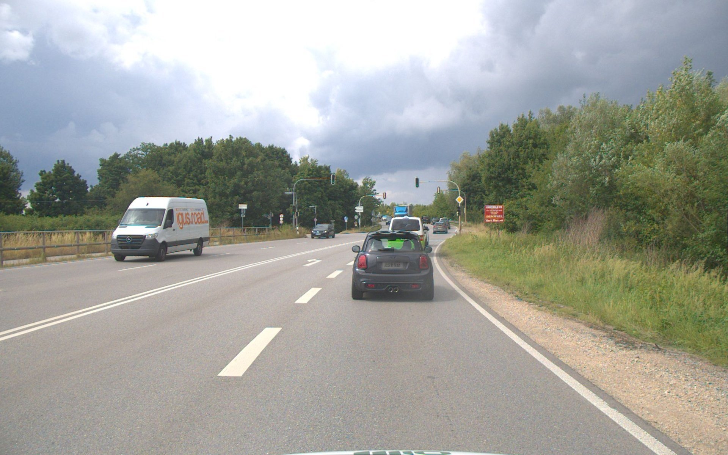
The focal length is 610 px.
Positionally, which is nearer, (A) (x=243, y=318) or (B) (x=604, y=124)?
(A) (x=243, y=318)

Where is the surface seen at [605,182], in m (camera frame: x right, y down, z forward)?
(9.33, -1.55, 24.22)

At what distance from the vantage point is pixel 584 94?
33649 mm

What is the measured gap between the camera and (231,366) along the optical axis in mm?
6667

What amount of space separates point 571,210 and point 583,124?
396 centimetres

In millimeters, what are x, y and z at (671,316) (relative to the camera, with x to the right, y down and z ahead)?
(4819, 1408, 9786)

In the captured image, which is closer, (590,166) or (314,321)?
(314,321)

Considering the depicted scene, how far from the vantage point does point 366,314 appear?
35.7ft

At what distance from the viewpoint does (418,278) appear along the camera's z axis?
12195 millimetres

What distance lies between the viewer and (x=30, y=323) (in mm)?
9597

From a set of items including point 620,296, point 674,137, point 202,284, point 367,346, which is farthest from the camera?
point 674,137

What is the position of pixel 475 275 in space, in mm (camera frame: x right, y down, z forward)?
(3346, 1550, 19350)

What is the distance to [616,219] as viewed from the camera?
897 inches

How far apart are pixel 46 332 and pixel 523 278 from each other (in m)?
12.4

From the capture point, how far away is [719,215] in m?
16.3

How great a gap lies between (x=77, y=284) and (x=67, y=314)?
222 inches

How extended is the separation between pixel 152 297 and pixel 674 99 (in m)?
16.1

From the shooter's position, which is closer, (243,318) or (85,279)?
(243,318)

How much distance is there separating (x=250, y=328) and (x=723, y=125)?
1431 cm

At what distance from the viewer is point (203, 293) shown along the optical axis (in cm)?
1382

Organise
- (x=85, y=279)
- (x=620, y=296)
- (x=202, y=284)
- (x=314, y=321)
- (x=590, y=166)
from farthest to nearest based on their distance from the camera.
(x=590, y=166) → (x=85, y=279) → (x=202, y=284) → (x=620, y=296) → (x=314, y=321)

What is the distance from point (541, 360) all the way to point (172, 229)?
21.7m

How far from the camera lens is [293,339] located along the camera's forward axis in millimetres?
8359
